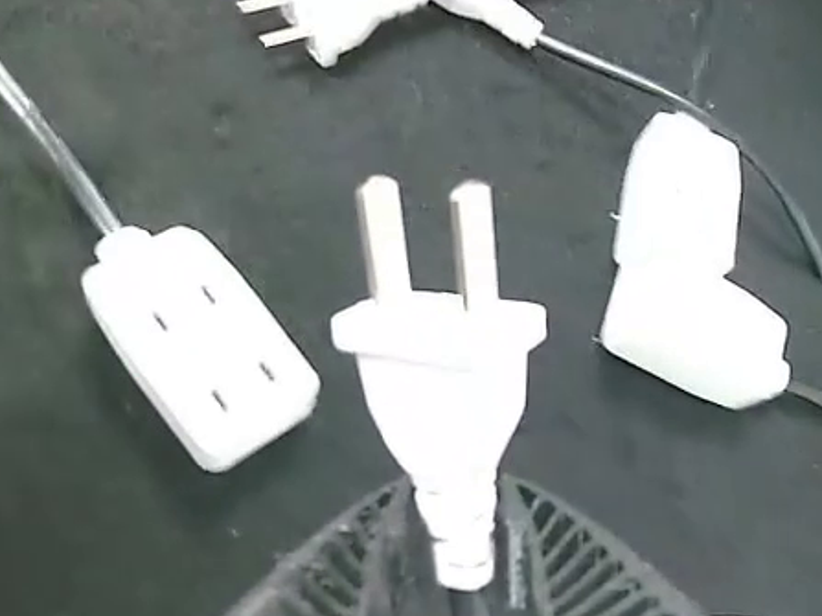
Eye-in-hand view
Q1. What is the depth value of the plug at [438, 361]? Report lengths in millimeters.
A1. 108 mm

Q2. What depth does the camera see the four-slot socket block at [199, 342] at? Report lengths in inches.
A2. 7 in

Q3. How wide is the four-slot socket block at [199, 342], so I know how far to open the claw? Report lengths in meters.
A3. 0.03 m

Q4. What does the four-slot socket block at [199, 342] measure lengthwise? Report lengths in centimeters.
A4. 6 cm

